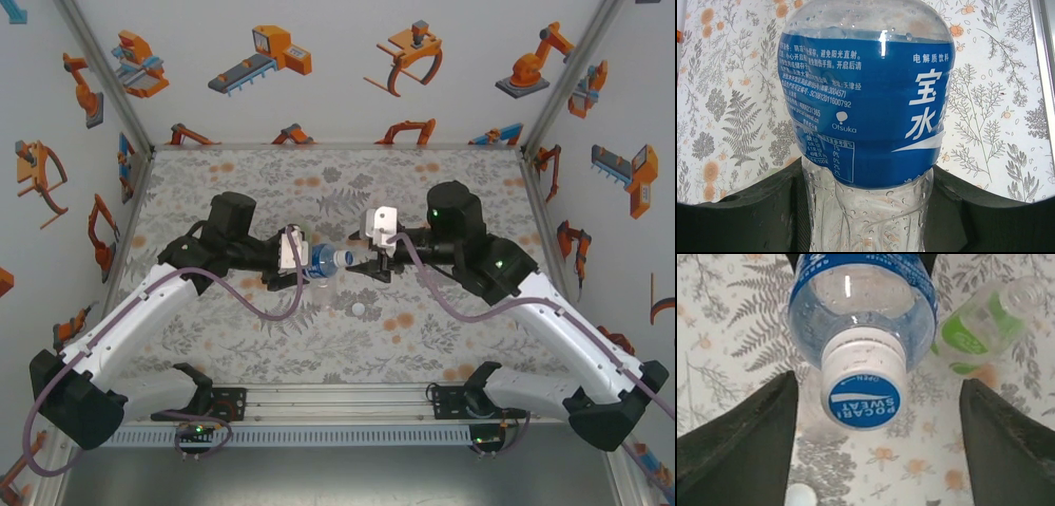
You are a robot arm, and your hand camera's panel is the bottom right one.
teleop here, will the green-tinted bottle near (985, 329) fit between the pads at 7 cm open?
Yes
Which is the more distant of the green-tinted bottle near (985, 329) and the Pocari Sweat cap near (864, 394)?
The green-tinted bottle
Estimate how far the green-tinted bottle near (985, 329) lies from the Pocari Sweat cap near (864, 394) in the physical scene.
0.278 m
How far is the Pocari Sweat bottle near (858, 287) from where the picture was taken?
0.181 m
